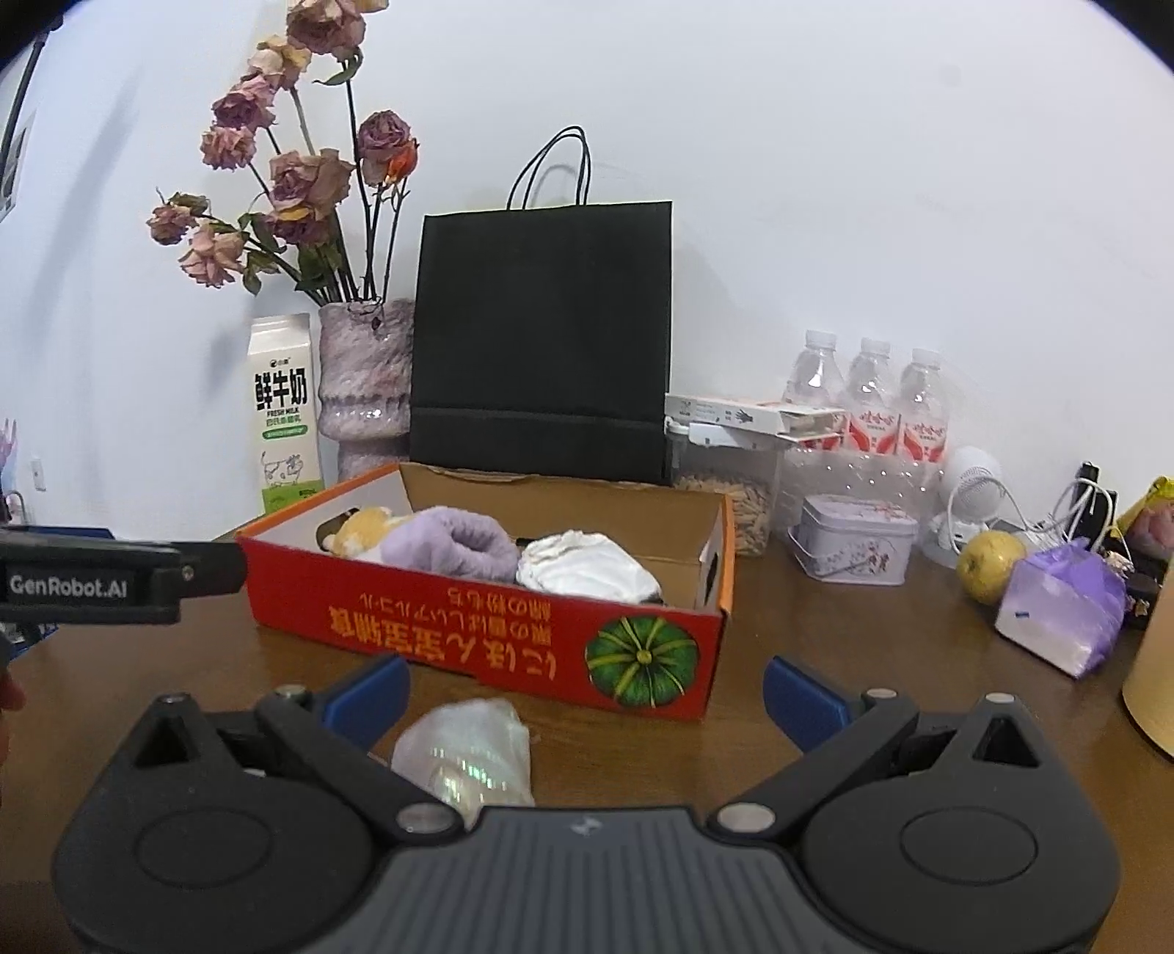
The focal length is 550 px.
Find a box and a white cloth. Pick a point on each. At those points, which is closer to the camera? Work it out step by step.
Box: pixel (841, 538), depth ≈ 44.6 cm
White cloth: pixel (569, 564), depth ≈ 32.5 cm
Depths: 32.5 < 44.6
Closer: white cloth
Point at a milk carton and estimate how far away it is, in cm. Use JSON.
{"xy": [283, 419], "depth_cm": 50.6}
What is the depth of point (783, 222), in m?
0.490
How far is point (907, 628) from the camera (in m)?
0.376
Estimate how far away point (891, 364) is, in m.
0.511
